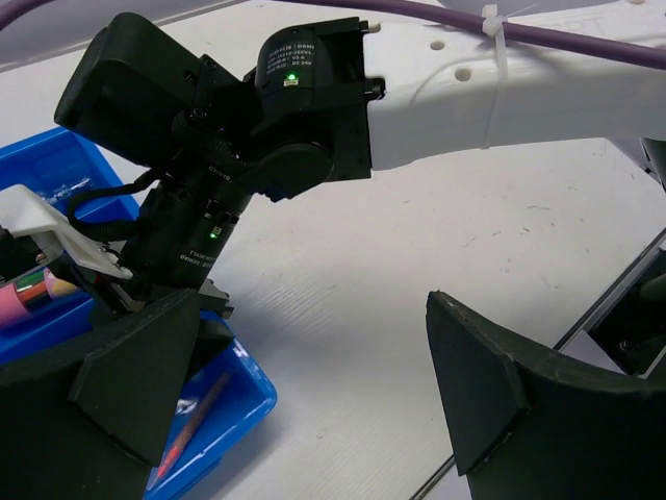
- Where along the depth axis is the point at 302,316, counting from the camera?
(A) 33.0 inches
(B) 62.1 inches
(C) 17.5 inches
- C
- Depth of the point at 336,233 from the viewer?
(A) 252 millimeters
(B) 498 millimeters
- B
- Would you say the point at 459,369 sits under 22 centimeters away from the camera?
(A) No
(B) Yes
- B
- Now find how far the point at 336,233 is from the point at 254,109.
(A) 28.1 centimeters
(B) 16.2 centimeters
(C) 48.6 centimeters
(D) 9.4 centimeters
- A
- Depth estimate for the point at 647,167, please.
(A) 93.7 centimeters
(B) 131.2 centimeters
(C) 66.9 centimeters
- C
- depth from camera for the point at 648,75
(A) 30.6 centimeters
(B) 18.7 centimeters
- B
